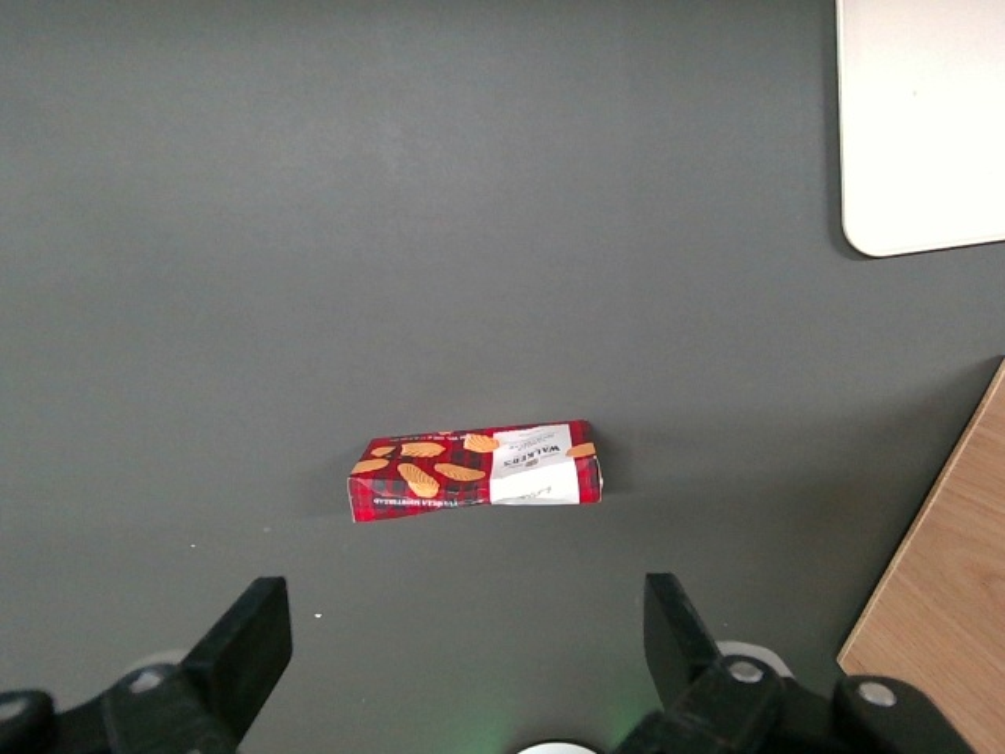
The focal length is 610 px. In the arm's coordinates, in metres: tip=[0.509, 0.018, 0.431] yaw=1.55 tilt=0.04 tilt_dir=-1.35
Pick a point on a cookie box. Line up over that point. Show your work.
Cookie box: at (475, 470)
Spot straight below the gripper: (508, 361)
Gap right in the image ≈ -0.026 m
Gap up in the image ≈ -0.080 m
Image right, in the arm's axes = (cos(yaw), sin(yaw)) = (cos(1.55), sin(1.55)) = (0.021, 1.000)
Image up, in the arm's axes = (-sin(yaw), cos(yaw)) = (-1.000, 0.021)
Move = gap right * image right + gap up * image up = -0.026 * (0.021, 1.000) + (-0.080) * (-1.000, 0.021) = (0.079, -0.028) m
Target = tip + move = (0.509, 0.018) + (0.079, -0.028) = (0.588, -0.010) m
Distance to move = sqrt(0.079^2 + (-0.028)^2) = 0.084 m
Already lined up (within 0.02 m)? 0.084 >= 0.02, so no
